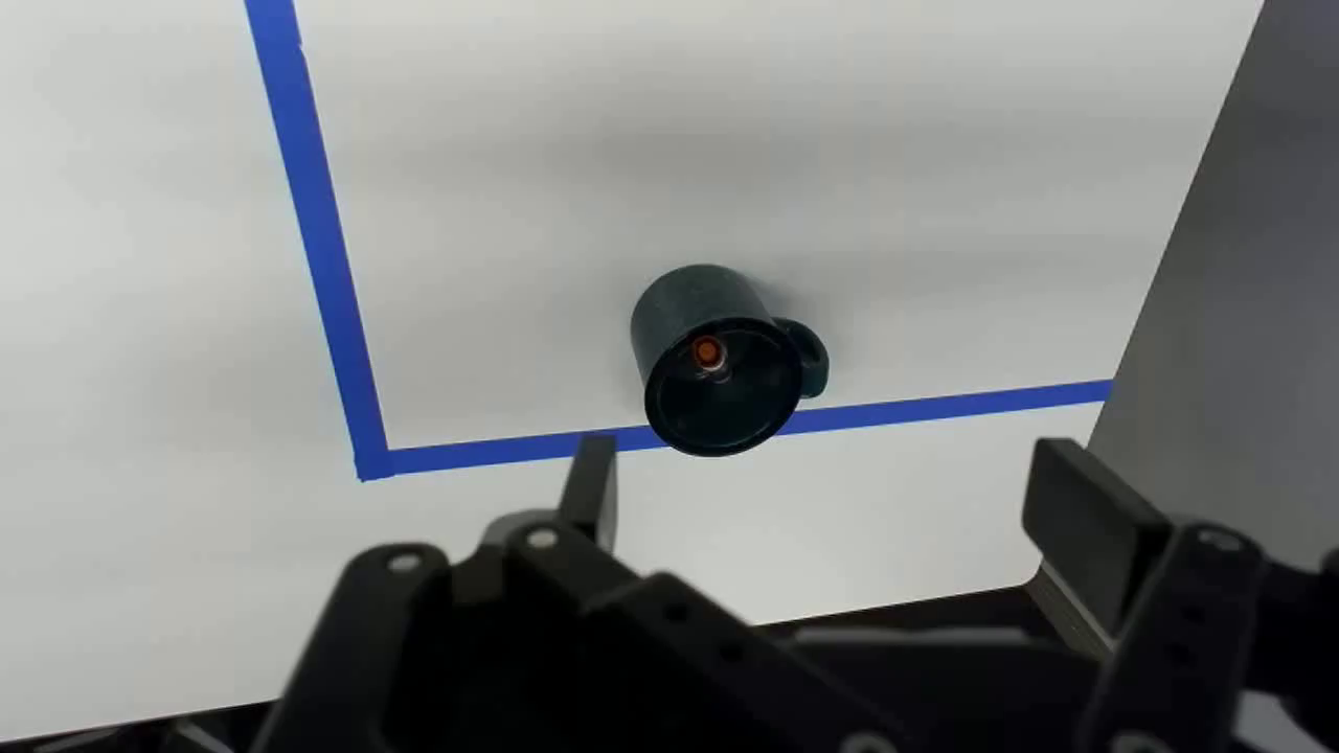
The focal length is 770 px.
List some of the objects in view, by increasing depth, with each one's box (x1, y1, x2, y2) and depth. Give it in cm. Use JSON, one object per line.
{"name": "dark green mug", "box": [631, 265, 829, 456], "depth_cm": 55.3}
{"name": "blue tape", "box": [245, 0, 1111, 480], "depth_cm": 65.1}

